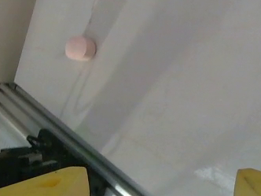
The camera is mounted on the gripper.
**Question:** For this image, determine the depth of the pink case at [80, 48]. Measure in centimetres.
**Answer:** 52.3

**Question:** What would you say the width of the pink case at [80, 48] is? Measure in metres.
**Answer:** 0.056

